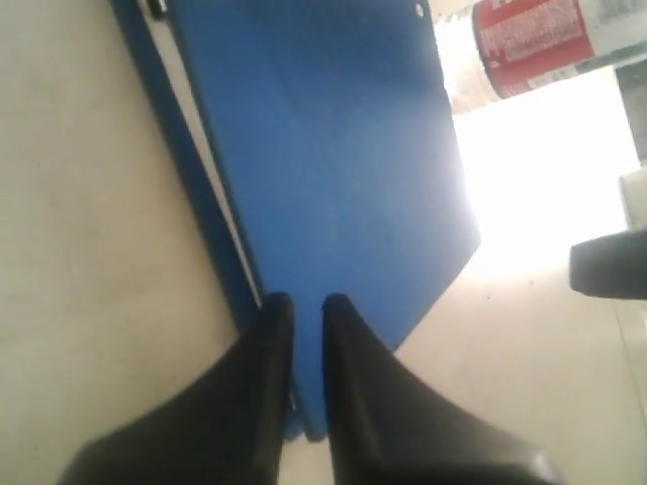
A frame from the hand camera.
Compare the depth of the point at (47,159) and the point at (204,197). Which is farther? point at (204,197)
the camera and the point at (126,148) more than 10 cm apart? yes
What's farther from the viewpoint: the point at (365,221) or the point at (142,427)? point at (365,221)
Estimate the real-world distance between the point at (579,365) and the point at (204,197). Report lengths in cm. 45.2
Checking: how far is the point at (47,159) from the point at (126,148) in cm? 2.2
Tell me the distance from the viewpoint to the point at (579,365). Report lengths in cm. 47.5
